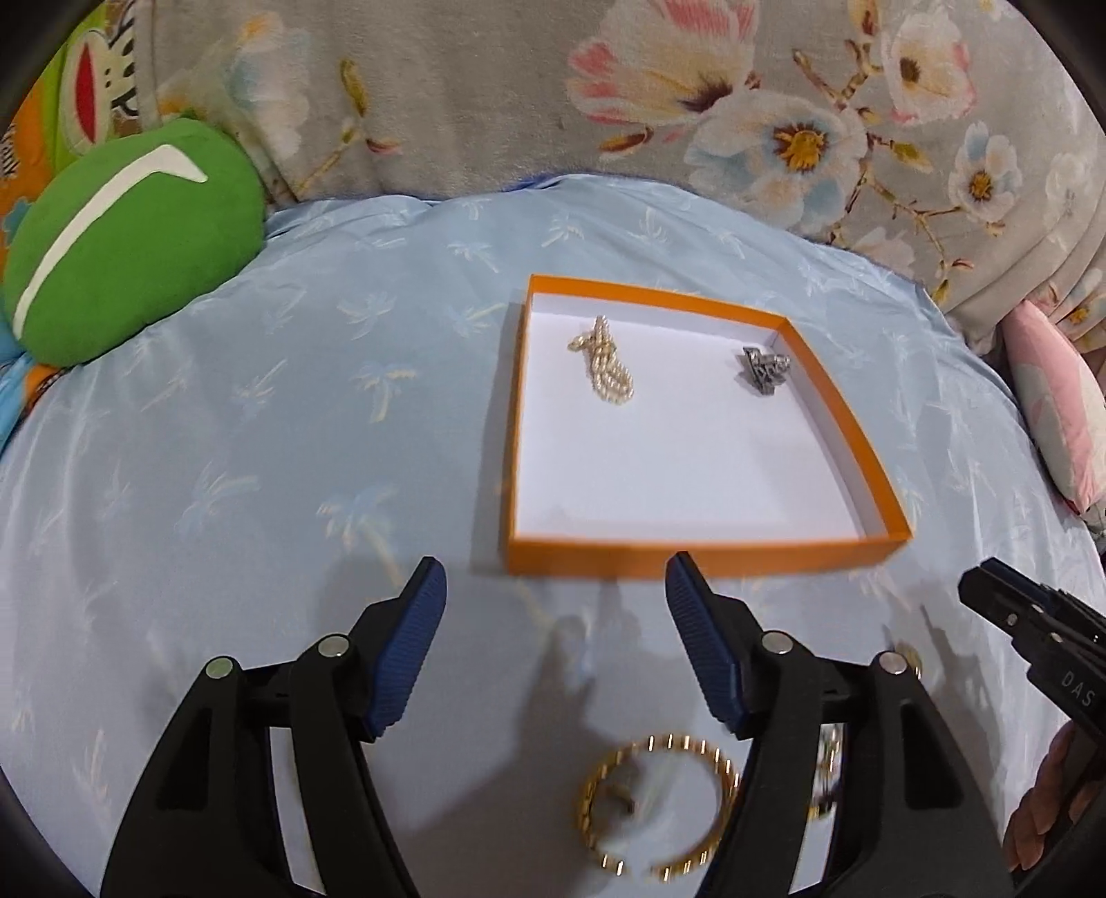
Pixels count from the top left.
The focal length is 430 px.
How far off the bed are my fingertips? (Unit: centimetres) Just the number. 3.8
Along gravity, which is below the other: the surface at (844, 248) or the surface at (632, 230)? surface at (632, 230)
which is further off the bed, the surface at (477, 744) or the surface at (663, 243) surface at (663, 243)
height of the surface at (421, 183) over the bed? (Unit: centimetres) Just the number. 4.5
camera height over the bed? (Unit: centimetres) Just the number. 15.8
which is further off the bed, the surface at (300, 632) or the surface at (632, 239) surface at (632, 239)
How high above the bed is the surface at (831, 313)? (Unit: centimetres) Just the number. 2.2
